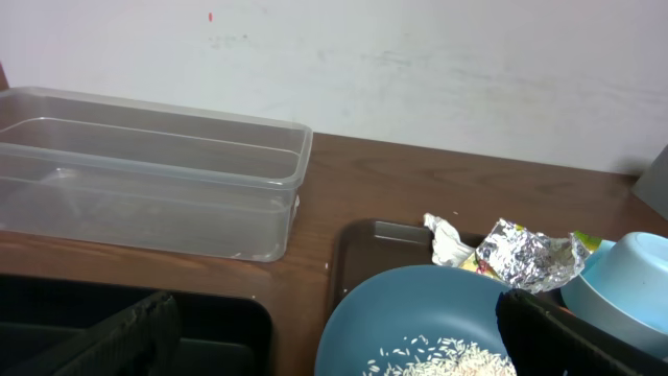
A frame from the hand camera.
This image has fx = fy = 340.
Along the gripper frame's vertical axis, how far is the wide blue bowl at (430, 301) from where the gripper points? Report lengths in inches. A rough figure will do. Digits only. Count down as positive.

6

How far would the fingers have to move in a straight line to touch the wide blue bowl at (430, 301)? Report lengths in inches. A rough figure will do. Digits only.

9

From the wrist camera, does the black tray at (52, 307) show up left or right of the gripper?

left

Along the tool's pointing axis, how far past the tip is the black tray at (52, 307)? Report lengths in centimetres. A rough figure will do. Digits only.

10

